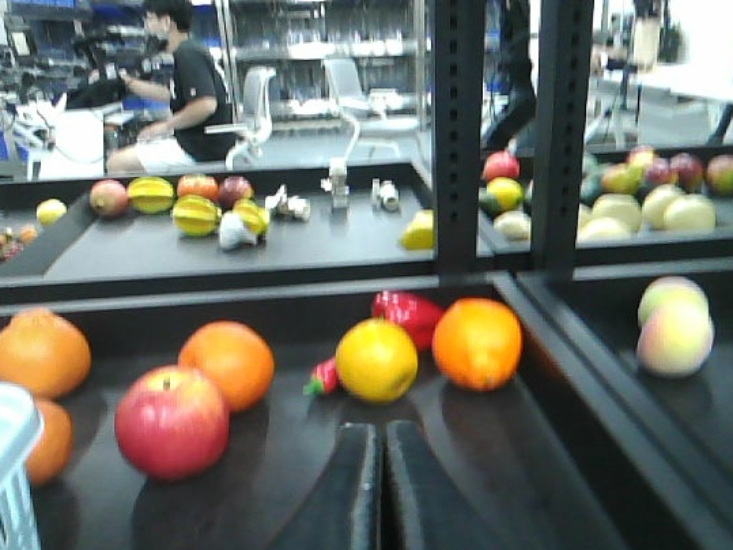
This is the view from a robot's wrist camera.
Is the red apple too wide to be grasped by fingers that can open only to 20 centimetres? (Y/N)
N
quick one: does the orange at (478, 334) move right or left to get to the red apple?
left
Is the orange at (478, 334) thinner than 7 centimetres across? (Y/N)
N
